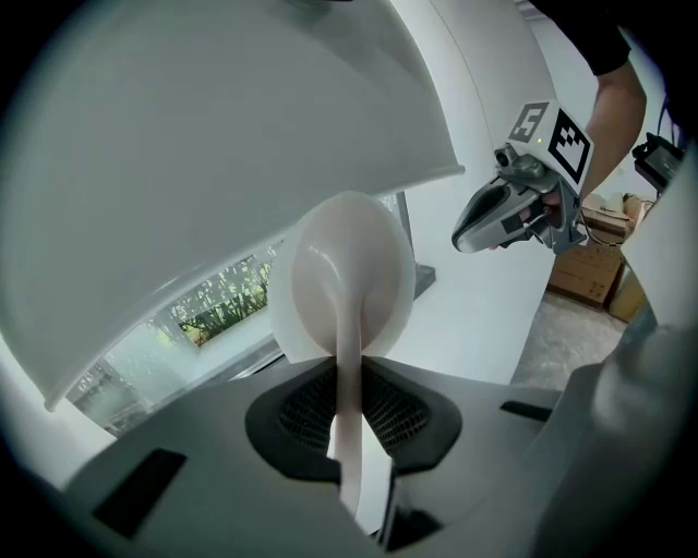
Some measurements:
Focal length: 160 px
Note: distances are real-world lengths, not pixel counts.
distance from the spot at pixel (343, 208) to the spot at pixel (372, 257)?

~40 millimetres

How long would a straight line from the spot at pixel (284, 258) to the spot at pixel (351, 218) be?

~57 millimetres

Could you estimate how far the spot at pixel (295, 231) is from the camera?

~113 millimetres

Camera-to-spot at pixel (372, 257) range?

~113 millimetres

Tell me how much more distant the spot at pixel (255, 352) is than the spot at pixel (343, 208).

~244 millimetres

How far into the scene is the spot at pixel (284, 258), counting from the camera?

~116 millimetres

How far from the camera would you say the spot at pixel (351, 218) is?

~109 millimetres

